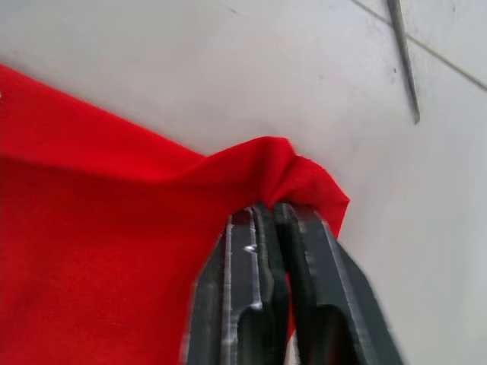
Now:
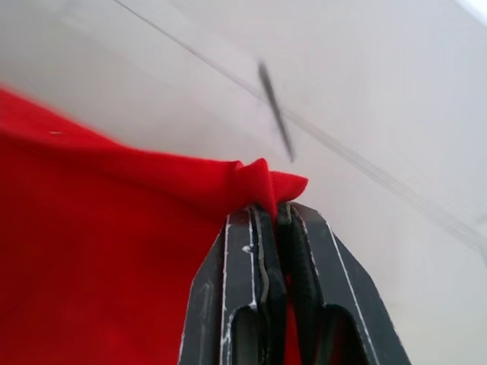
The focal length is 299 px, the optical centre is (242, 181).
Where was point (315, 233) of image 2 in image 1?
on the gripper
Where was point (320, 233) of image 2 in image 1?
on the gripper
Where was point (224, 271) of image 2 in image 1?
on the gripper
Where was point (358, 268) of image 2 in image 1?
on the gripper
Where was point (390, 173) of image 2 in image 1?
out of view
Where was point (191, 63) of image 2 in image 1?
out of view
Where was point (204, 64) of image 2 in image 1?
out of view
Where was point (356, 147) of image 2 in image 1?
out of view
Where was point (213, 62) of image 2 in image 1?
out of view
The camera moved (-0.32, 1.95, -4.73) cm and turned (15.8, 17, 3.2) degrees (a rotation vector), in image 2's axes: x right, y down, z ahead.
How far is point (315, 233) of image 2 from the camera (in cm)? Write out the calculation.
Match in image 1: it moves with the camera, so can't triangulate
Estimated depth: about 6.9 cm
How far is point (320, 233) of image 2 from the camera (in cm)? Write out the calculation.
Match in image 1: it moves with the camera, so can't triangulate
Estimated depth: about 7.0 cm
